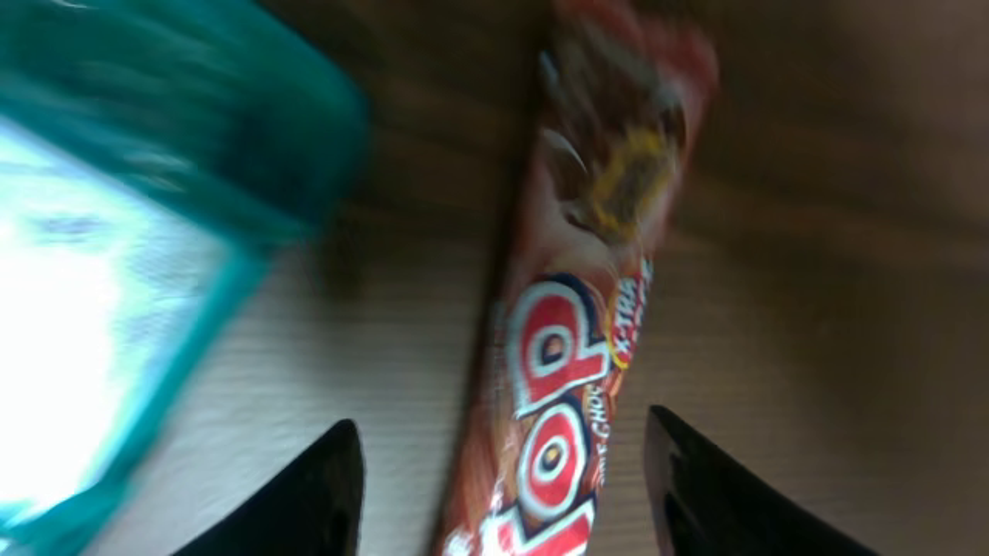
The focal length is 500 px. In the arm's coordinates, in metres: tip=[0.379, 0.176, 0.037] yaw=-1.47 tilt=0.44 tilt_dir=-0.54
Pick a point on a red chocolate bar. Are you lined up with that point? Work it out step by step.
Red chocolate bar: at (595, 246)
Where the gripper would land: (446, 388)
Gap right in the picture ≈ 0.034 m
Gap up in the picture ≈ 0.040 m
Picture right, in the arm's axes = (cos(yaw), sin(yaw)) = (cos(-1.47), sin(-1.47)) = (0.101, -0.995)
Picture up, in the arm's axes = (-sin(yaw), cos(yaw)) = (0.995, 0.101)
Move = gap right × picture right + gap up × picture up = 0.034 × (0.101, -0.995) + 0.040 × (0.995, 0.101) = (0.043, -0.030) m
Target = tip + move = (0.379, 0.176) + (0.043, -0.030) = (0.422, 0.146) m
Length of the move = √(0.043² + (-0.030)²) = 0.052 m
Lined up (within 0.02 m)? 0.052 ≥ 0.02, so no
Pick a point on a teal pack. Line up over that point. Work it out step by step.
Teal pack: at (139, 201)
Where the gripper would land: (446, 388)
Gap right in the picture ≈ -0.071 m
Gap up in the picture ≈ 0.049 m
Picture right, in the arm's axes = (cos(yaw), sin(yaw)) = (cos(-1.47), sin(-1.47)) = (0.101, -0.995)
Picture up, in the arm's axes = (-sin(yaw), cos(yaw)) = (0.995, 0.101)
Move = gap right × picture right + gap up × picture up = -0.071 × (0.101, -0.995) + 0.049 × (0.995, 0.101) = (0.042, 0.076) m
Target = tip + move = (0.379, 0.176) + (0.042, 0.076) = (0.421, 0.252) m
Length of the move = √(0.042² + 0.076²) = 0.087 m
Lined up before moving (within 0.02 m)? 0.087 ≥ 0.02, so no
